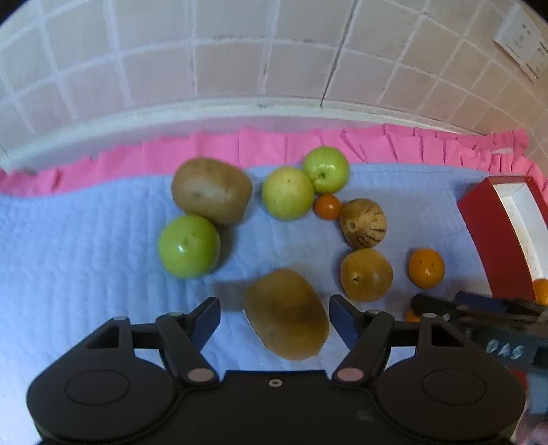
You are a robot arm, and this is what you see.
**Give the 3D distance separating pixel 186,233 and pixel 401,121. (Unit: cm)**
32.0 cm

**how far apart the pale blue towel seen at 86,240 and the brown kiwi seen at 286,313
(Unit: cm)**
16.9 cm

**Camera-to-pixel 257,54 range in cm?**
20.4 cm

